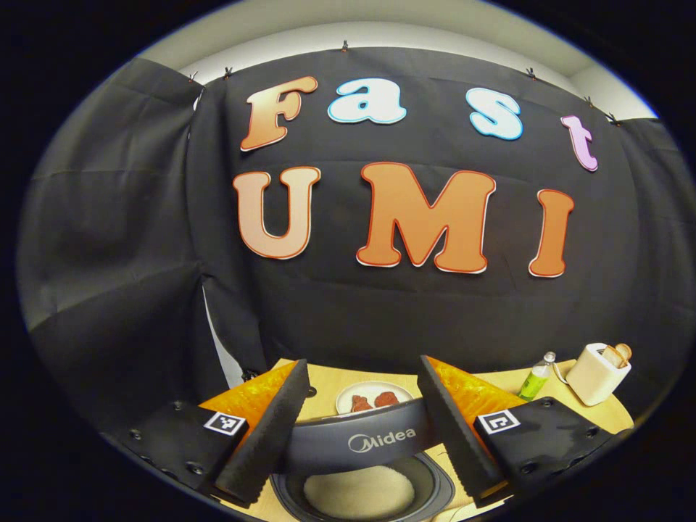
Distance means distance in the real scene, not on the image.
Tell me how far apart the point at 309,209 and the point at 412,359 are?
24.73 inches

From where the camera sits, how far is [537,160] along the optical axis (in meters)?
0.47

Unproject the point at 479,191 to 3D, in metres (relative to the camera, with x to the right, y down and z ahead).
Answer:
(0.355, -0.217, 0.532)

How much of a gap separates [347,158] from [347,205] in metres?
0.16

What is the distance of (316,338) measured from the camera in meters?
0.75

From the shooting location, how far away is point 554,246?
506mm

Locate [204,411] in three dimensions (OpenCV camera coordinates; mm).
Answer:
(-65, 74, 66)

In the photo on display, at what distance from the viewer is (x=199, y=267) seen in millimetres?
795

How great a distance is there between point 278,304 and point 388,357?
1.402ft

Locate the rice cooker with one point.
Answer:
(359,465)

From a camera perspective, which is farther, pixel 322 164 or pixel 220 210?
pixel 220 210

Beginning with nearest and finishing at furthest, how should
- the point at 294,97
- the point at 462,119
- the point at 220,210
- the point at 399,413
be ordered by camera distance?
the point at 399,413
the point at 462,119
the point at 294,97
the point at 220,210

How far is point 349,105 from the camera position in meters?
0.56

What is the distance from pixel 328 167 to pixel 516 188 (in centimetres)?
55.2

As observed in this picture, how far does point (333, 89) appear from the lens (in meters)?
0.55

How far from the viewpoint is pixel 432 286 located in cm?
61.9

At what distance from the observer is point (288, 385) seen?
10.9 cm

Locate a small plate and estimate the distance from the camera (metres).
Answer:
(370, 394), 0.536 metres

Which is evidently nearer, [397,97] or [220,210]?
[397,97]
